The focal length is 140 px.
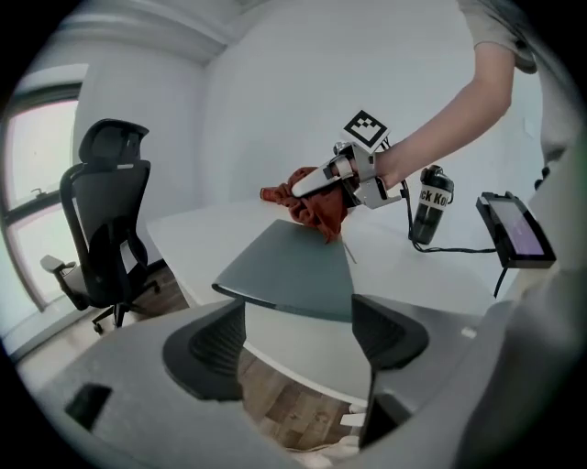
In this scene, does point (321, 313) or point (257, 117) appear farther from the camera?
point (257, 117)

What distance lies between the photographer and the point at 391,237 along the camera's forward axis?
1.134 feet

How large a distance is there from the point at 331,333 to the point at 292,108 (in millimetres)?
881

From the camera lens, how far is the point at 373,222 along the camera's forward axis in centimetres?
46.7

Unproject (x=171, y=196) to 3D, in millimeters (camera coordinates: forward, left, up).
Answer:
(967, 1109, 327)

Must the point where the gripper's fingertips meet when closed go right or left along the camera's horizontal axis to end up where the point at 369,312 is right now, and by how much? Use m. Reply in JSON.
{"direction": "right", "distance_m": 0.032}

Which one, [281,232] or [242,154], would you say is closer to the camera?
[281,232]

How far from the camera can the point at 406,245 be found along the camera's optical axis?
31.1 cm

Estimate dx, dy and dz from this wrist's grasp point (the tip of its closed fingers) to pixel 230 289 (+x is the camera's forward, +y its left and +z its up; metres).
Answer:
(0.025, 0.079, -0.008)

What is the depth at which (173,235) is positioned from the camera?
0.24 meters

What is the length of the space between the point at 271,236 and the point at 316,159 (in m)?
0.54

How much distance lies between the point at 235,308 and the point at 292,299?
7.5 cm

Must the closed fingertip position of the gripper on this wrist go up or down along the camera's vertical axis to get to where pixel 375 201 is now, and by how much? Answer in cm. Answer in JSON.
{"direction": "up", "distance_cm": 10.7}

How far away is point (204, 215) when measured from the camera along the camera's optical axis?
1.194 feet

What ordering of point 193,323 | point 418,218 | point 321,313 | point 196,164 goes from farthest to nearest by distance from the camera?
point 196,164 → point 418,218 → point 321,313 → point 193,323

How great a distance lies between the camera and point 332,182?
0.21 meters

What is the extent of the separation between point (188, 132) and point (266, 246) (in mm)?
1463

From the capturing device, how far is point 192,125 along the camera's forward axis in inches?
34.58

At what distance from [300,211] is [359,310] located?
0.669ft

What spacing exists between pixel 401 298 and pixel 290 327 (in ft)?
0.50

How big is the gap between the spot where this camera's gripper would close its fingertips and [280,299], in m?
0.04

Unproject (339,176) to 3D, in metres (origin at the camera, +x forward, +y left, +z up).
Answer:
(0.212, -0.072, 0.094)

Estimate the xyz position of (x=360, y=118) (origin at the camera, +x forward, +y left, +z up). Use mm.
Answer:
(167, -101, 179)

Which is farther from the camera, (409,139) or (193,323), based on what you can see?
(409,139)

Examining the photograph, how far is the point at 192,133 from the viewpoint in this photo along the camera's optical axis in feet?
2.99

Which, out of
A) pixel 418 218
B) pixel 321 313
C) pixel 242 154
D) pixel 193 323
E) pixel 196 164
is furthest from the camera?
pixel 196 164

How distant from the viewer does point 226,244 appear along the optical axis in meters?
0.24
